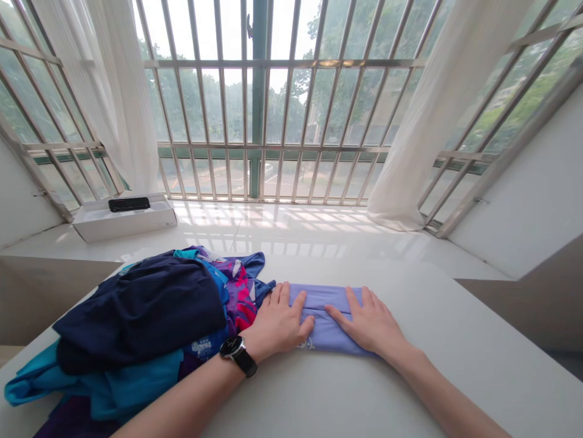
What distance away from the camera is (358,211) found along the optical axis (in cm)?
117.7

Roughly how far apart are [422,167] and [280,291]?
950 mm

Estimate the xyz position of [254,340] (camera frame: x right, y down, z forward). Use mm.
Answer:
(-59, 245, 283)

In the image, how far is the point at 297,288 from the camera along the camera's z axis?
450 millimetres

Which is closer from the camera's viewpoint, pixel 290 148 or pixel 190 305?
pixel 190 305

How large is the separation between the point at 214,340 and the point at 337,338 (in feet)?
0.707

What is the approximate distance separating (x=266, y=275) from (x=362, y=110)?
1.682 metres

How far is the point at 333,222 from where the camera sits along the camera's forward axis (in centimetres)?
101.6

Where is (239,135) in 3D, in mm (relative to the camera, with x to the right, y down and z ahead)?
(-297, -617, 1006)

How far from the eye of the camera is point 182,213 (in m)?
1.170

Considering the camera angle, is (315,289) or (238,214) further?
(238,214)

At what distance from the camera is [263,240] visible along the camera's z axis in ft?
4.827

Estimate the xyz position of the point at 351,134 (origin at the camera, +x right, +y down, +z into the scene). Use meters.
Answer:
(0.285, -0.555, 0.994)

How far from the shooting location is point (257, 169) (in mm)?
1115

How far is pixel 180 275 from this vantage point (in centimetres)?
32.6

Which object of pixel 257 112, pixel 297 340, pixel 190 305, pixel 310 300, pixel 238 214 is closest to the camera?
pixel 190 305

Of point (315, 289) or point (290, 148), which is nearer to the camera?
point (315, 289)

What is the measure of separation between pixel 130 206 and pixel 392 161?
1.283 m

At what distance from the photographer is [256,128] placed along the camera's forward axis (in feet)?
3.175

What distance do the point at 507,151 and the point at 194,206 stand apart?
1.416 m

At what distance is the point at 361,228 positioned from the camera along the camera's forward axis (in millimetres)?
986

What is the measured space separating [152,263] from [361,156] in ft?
3.794

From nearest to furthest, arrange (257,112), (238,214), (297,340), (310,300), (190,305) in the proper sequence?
(190,305) → (297,340) → (310,300) → (257,112) → (238,214)
